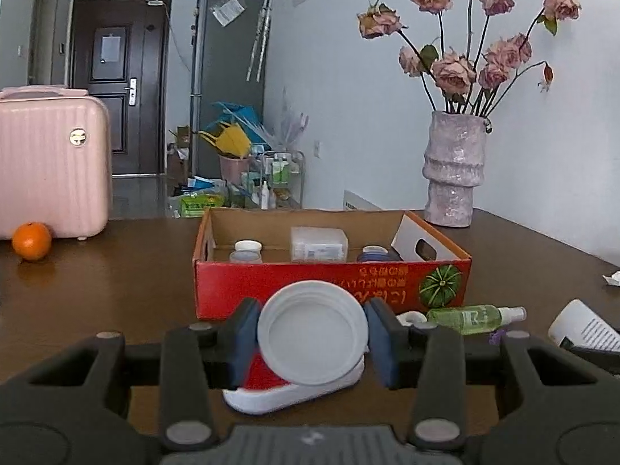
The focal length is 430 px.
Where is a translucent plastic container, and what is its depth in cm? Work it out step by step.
Pixel: (312, 245)
Edge pixels: (291, 243), (347, 244)
Size in the image = √((347 − 291)² + (244 − 243)²) = 56 px
Real size ≈ 8.3 cm
Distance = focal length × real size ÷ size in the image = 430 × 8.3 ÷ 56 = 63.7 cm
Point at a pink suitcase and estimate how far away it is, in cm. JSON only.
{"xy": [27, 152], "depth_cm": 55.1}
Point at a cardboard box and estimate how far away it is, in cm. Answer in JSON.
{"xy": [432, 278], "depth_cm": 48.4}
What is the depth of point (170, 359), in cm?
8.3
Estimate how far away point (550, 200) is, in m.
0.849
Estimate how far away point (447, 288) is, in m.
0.493
